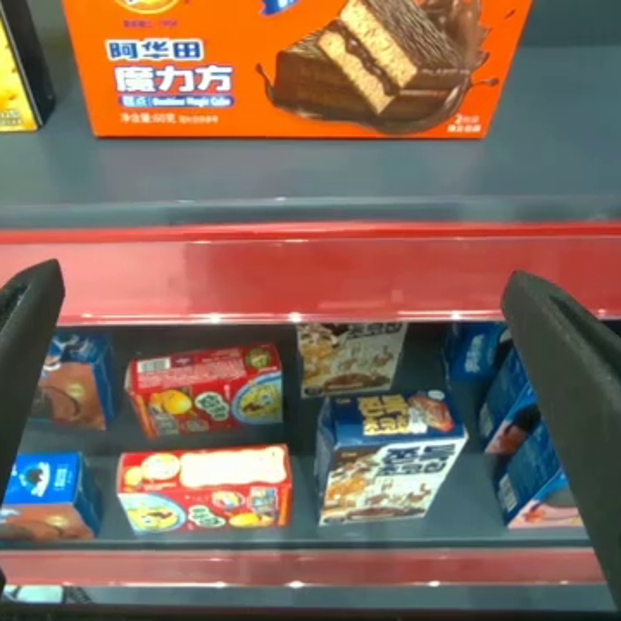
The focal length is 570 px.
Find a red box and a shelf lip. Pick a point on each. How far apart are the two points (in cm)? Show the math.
Red box: at (209, 489), depth: about 46.2 cm
Shelf lip: at (269, 273), depth: about 21.4 cm
Gap across the image: about 16.0 cm
Depth gap = 46.2 - 21.4 = 24.8 cm
Distance = sqrt(gap across the image^2 + depth gap^2) = sqrt(16.0^2 + 24.8^2) = 29.5 cm
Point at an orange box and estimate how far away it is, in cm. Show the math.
Position in the image: (200, 68)
Opposite edges: (80, 68), (508, 68)
Apparent size = 508 - 80 = 428 px
Actual size: about 17.3 cm
Depth = focal length * actual size / apparent size = 570 * 17.3 / 428 = 23.0 cm
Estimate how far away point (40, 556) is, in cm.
51.3
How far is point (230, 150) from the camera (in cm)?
24.5
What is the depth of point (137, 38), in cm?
22.1
